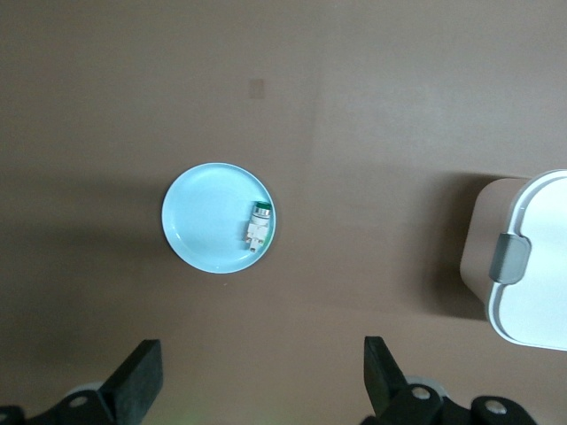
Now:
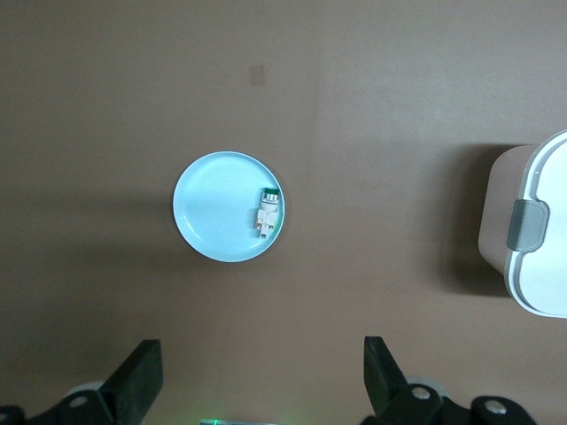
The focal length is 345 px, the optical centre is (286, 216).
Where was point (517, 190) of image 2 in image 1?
[502, 224]
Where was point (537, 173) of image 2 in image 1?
[522, 209]
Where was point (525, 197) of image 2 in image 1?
[510, 231]
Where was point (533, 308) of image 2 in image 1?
[510, 337]
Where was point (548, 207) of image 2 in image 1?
[530, 243]
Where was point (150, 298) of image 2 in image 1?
[131, 305]
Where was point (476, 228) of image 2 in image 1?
[459, 253]
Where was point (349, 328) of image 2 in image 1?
[331, 343]
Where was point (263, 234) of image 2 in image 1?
[252, 248]
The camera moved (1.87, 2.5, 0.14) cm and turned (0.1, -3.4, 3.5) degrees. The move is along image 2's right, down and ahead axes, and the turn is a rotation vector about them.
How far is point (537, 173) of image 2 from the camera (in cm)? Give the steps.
Match in image 1: (522, 209)
Lens distortion: small
With the camera's turn undone = (522, 209) rotated by (-0.1, 3.4, -3.5) degrees = (552, 194)
Parallax in y = 194 − 173 = 21 px
Pixels from centre = 194 − 216 = -22 px
Depth = (focal length × move down − pixels from centre × move ahead) / parallax = (345 × 2.5 − (-22) × 0.14) / 21 = (862.5 − (-3.08)) / 21 = 865.58 / 21 = 41.2 cm
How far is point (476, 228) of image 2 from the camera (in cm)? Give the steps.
Match in image 1: (459, 253)
Lens distortion: small
With the camera's turn undone = (459, 253) rotated by (-0.1, 3.4, -3.5) degrees = (488, 243)
Parallax in y = 243 − 228 = 15 px
Pixels from centre = 243 − 216 = 27 px
Depth = (focal length × move down − pixels from centre × move ahead) / parallax = (345 × 2.5 − 27 × 0.14) / 15 = (862.5 − 3.78) / 15 = 858.72 / 15 = 57.2 cm
